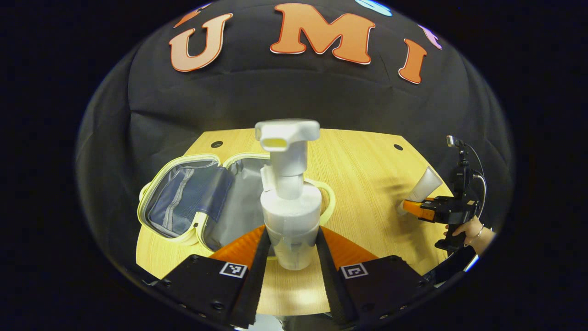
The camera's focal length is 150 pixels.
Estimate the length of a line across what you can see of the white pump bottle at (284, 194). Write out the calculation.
Actual size ≈ 4.6 cm
Edges: (261, 195), (320, 194)
Size in pixels = sqrt((320 - 261)^2 + (195 - 194)^2) = 59 px
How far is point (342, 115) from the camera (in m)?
0.584
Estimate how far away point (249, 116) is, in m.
0.578
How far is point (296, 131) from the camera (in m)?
0.078
